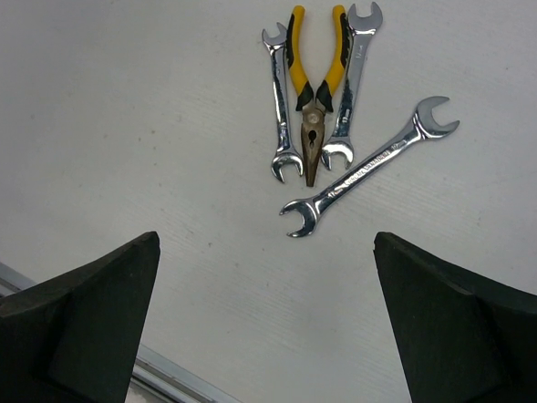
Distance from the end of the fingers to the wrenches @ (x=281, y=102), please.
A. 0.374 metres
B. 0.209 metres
B
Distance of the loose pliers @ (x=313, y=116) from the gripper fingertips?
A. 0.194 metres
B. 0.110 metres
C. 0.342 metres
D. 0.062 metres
A
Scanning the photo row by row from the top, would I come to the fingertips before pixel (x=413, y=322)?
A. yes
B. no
A
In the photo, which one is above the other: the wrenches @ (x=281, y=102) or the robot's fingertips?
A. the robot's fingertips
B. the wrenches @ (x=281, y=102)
B
